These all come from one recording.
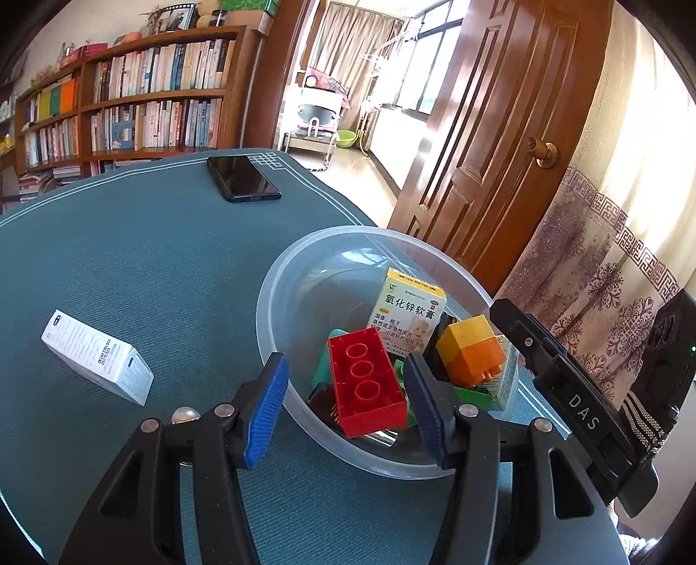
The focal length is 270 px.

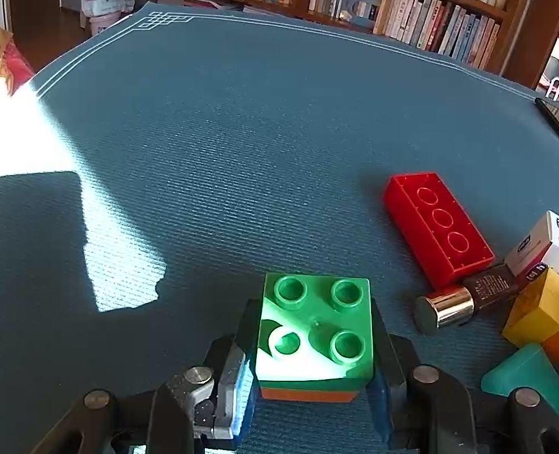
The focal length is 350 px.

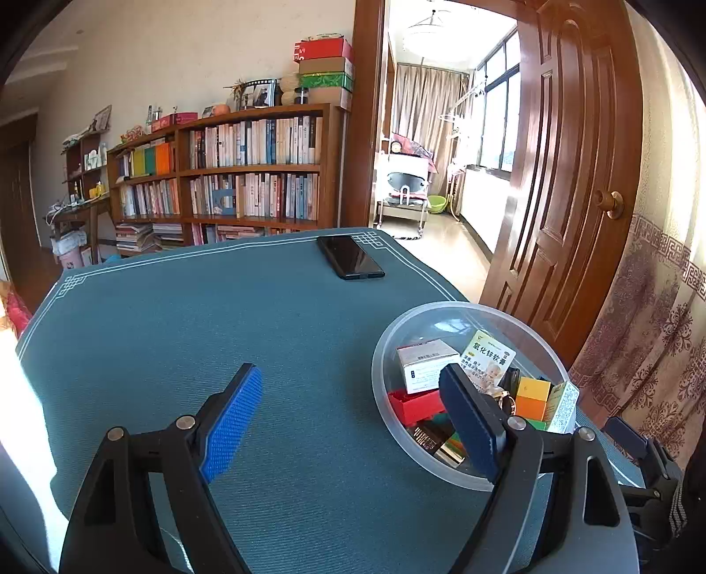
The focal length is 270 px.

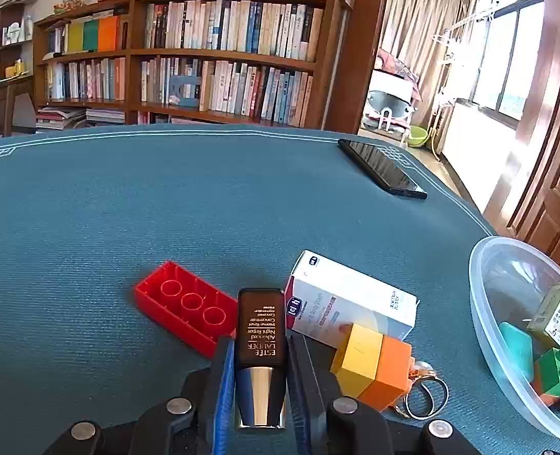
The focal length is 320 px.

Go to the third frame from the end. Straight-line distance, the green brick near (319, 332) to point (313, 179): 12.2 centimeters.
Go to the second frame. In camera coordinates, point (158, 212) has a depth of 16.9 centimeters.
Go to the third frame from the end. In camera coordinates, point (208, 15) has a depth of 41.0 centimeters.
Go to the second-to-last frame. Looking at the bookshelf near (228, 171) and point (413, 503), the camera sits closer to point (413, 503).
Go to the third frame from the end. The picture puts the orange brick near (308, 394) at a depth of 9.4 centimeters.
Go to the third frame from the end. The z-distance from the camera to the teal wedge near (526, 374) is 11.1 centimeters.
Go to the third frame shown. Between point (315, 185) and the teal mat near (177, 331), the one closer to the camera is the teal mat near (177, 331).
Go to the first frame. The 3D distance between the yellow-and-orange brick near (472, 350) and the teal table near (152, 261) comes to 27.3 centimeters.
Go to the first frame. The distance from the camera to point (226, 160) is 37.7 centimeters.
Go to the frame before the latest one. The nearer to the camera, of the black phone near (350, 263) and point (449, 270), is the black phone near (350, 263).
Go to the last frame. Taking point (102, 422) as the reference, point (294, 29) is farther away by 84.1 centimeters.
